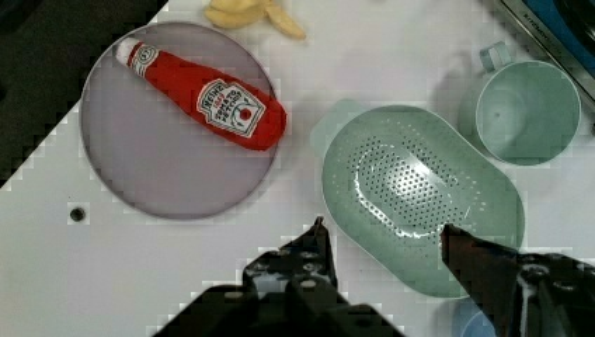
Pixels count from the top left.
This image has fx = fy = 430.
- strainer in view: Yes.
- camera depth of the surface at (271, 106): 49.7 cm.
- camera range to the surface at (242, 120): 49.1 cm.
